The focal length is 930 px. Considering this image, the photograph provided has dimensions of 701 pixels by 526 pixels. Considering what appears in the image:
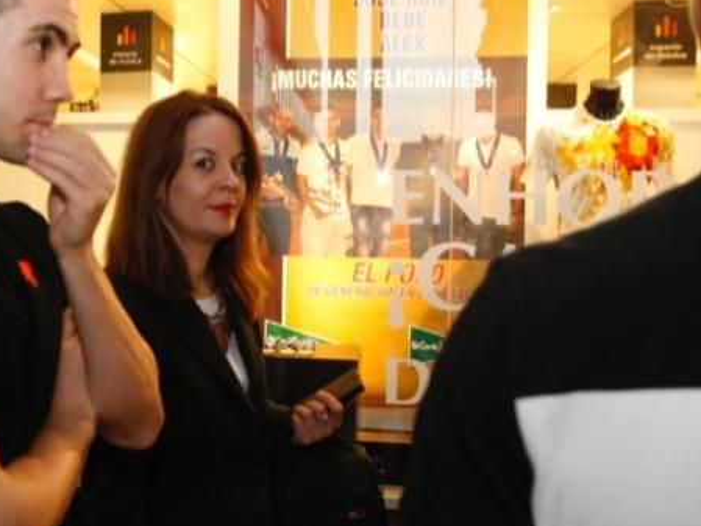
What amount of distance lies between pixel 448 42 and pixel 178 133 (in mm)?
1714

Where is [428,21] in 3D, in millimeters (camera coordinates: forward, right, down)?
(3650, 291, -935)

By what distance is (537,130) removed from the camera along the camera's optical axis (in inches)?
144

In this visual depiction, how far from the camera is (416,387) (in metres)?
3.66

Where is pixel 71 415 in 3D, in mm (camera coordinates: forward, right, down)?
(1390, -430, 237)

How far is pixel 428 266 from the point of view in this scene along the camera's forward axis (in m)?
3.67

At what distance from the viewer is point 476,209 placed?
3636 millimetres

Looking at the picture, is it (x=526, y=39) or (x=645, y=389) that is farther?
(x=526, y=39)

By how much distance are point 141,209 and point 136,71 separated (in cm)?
533

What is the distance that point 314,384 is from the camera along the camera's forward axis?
268 cm

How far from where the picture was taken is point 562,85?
16.2 ft

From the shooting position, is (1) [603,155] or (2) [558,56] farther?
(2) [558,56]

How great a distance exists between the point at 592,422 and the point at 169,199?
1.56m

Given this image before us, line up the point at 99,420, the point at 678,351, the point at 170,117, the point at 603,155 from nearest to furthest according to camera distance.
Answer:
the point at 678,351, the point at 99,420, the point at 170,117, the point at 603,155

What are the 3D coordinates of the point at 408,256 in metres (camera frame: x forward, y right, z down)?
(3.69, 0.21, -0.03)

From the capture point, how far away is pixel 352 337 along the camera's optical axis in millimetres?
3718

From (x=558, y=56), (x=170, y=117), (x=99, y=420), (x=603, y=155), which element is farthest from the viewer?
(x=558, y=56)

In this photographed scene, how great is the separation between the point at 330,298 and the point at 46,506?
8.38 feet

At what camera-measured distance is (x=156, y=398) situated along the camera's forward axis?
5.07 ft

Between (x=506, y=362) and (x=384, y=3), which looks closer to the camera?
(x=506, y=362)

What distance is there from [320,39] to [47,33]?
2.44m

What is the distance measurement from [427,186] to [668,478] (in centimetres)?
295

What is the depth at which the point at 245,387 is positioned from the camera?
2.13 m
